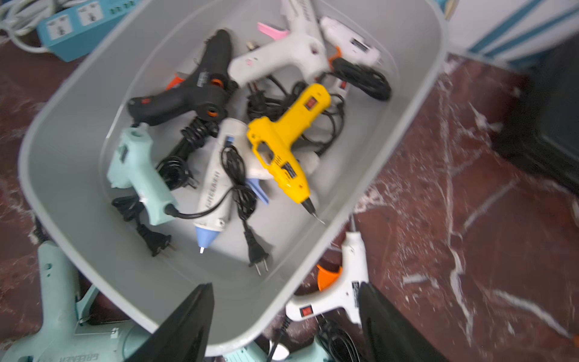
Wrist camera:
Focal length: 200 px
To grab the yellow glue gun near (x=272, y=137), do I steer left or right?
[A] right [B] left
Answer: [B] left
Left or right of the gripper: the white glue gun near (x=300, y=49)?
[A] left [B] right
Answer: [B] right
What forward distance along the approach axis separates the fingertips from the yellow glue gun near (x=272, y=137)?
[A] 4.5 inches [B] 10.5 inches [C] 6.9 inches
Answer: [C] 6.9 inches
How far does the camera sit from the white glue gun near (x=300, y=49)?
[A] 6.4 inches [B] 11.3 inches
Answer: [B] 11.3 inches
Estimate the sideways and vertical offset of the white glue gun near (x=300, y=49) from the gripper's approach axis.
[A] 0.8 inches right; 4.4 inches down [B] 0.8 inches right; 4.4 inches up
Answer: [B] 0.8 inches right; 4.4 inches up
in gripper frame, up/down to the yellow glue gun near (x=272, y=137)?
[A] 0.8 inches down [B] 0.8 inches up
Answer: [B] 0.8 inches up
